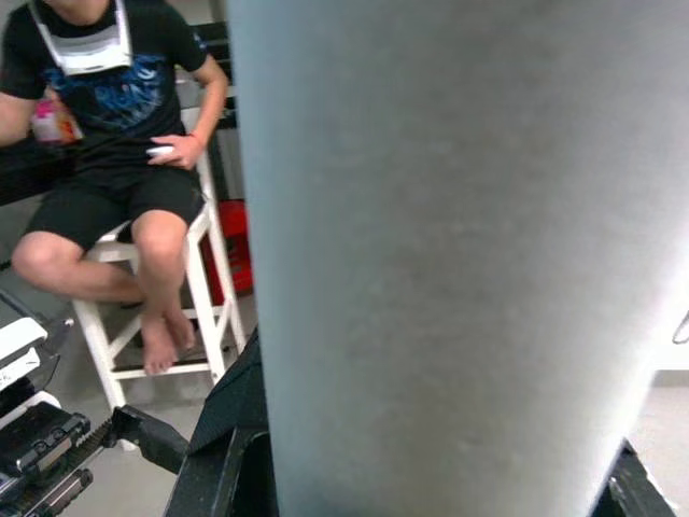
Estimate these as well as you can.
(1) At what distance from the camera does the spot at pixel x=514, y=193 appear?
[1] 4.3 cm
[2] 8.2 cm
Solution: 1
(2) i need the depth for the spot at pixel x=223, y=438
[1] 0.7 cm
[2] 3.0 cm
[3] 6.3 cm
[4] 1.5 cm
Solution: 3
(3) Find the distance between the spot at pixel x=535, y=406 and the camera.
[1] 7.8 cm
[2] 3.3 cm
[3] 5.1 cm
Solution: 3
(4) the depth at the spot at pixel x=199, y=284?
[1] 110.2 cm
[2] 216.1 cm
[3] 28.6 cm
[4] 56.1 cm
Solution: 1
